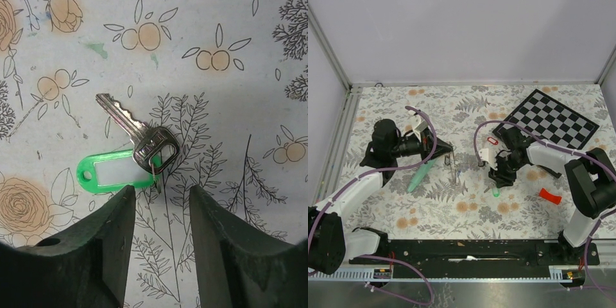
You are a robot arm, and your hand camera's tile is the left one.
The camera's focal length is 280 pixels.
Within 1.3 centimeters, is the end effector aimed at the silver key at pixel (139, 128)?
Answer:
No
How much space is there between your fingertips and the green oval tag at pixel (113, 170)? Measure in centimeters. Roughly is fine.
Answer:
Something like 3 centimeters.
